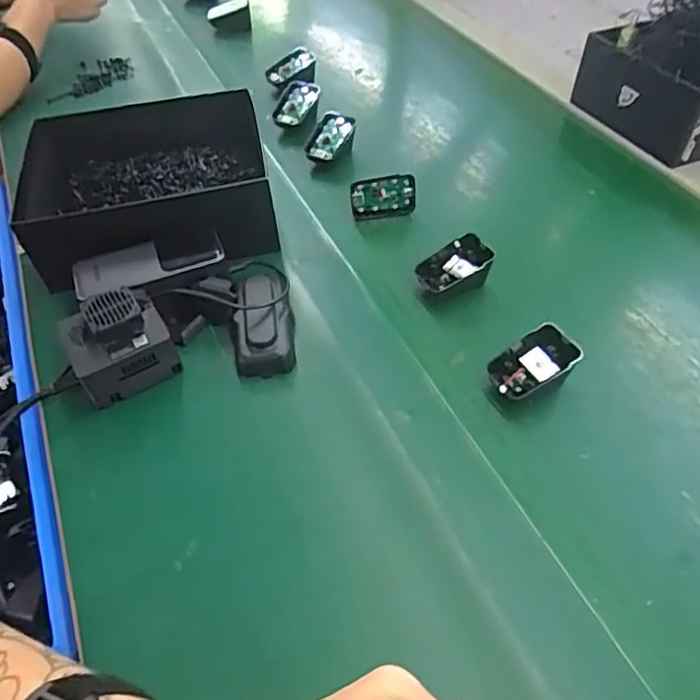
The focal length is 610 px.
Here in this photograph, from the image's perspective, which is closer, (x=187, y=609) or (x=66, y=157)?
(x=187, y=609)

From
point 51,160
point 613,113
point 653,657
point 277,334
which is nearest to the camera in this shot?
point 653,657

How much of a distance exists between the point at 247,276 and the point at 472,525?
30.1 centimetres

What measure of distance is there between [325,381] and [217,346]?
0.111m

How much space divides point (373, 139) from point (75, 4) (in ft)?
1.672

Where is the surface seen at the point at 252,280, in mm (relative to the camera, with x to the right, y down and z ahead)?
(-89, -64, 560)

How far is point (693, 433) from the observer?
482 mm

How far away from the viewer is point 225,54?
103.3 cm

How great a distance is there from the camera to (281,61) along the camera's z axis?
0.864 m

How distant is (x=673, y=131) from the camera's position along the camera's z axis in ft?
2.293

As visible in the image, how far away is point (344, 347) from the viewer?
54.0cm

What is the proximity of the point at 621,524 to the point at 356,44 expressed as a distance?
0.877 m

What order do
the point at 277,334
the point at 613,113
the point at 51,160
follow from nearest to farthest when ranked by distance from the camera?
the point at 277,334, the point at 51,160, the point at 613,113

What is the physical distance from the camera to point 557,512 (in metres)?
0.436

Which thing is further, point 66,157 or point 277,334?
point 66,157

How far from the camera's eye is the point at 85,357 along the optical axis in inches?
19.07

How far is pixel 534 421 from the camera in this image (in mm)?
491

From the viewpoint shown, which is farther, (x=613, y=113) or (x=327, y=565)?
(x=613, y=113)

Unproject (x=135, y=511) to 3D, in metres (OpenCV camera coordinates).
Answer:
(-0.156, 0.118, 0.449)

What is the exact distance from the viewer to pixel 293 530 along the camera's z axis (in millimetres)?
438

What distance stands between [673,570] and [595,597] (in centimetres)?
5.9

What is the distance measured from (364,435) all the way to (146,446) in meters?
0.173

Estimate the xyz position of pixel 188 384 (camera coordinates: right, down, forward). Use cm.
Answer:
(-13.7, 2.9, 52.2)
